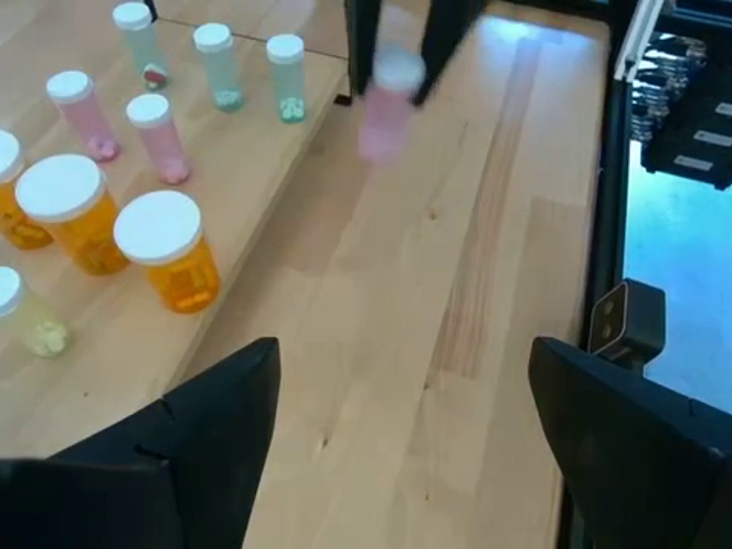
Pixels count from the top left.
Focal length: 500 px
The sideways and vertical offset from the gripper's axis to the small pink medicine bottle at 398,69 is 9 millimeters to the right and 69 millimeters up.
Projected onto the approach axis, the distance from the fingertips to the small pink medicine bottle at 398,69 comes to 154 millimeters.
